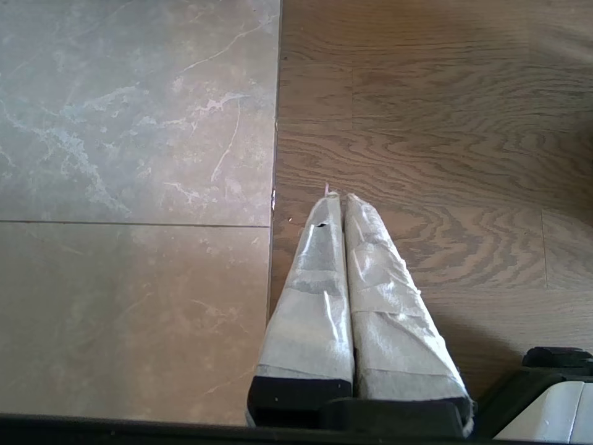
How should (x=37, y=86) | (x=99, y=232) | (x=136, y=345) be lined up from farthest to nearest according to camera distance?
(x=37, y=86) → (x=99, y=232) → (x=136, y=345)

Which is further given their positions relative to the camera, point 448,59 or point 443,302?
point 448,59

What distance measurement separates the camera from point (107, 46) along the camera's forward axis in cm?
73.4

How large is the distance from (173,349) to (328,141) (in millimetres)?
418

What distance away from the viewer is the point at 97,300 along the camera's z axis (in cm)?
63.7

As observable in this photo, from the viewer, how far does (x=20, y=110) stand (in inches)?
28.15

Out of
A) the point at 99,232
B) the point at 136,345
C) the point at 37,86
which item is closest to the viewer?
the point at 136,345

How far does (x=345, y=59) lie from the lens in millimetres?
708

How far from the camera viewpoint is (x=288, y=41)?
720 millimetres

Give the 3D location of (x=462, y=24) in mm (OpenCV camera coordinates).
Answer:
(298, -354, 708)

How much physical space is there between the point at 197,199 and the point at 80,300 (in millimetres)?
245

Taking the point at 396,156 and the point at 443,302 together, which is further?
the point at 396,156

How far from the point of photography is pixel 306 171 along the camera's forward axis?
0.673 meters

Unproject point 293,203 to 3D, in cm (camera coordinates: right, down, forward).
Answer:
(-0.5, -3.2, 66.3)

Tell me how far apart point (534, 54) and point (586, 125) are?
0.151 metres

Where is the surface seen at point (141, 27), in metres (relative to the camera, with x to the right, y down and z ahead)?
(-0.284, -0.359, 0.740)

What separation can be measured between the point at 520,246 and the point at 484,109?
0.239 metres

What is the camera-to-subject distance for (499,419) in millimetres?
383

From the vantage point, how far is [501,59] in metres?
0.692

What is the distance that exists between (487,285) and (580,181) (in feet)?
0.779

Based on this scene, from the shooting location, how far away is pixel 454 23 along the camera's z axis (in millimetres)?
708

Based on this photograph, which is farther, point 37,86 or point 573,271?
point 37,86

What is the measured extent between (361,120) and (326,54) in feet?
0.458
